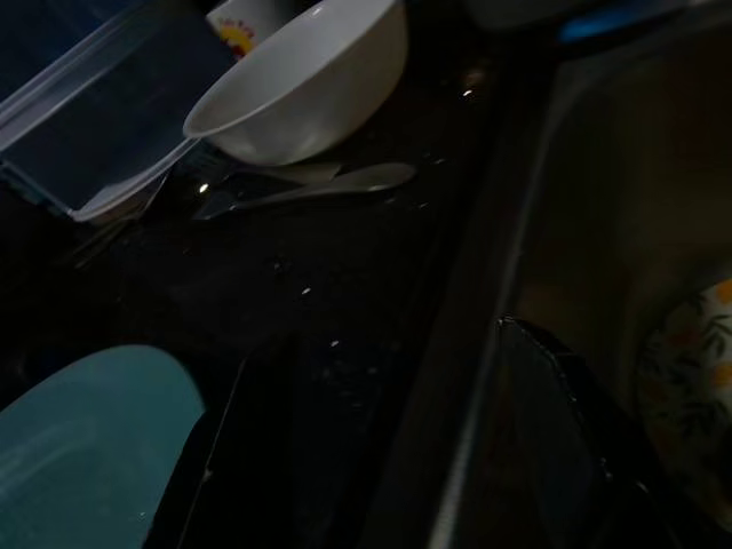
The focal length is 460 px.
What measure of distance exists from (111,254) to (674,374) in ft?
1.375

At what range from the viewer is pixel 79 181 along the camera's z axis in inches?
17.12

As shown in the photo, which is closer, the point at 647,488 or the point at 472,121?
the point at 647,488

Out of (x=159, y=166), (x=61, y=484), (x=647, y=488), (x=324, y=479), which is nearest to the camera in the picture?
(x=647, y=488)

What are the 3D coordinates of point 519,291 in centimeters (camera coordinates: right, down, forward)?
(6.6, 1.0, 19.7)

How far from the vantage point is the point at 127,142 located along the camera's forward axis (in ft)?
1.415

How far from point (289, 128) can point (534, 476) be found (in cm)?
20.0

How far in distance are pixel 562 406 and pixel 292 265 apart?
0.518 feet

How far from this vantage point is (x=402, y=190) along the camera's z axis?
0.707 feet

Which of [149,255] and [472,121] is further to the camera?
[149,255]

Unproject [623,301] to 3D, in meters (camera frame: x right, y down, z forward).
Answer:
(0.175, 0.023, 0.310)

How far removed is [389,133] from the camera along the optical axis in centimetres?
25.2

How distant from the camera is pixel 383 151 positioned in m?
0.242

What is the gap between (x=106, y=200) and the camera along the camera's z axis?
411mm

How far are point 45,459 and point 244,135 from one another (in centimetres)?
17.8

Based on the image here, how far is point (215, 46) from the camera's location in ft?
1.438

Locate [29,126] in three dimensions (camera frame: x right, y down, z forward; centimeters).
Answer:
(-26.3, -11.0, 36.0)

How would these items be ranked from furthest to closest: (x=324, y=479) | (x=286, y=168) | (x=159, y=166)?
1. (x=159, y=166)
2. (x=286, y=168)
3. (x=324, y=479)

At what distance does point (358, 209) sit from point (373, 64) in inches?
2.98

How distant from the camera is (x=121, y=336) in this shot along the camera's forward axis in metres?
0.264

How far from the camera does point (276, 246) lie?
0.239 m

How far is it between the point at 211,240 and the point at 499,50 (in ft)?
0.661
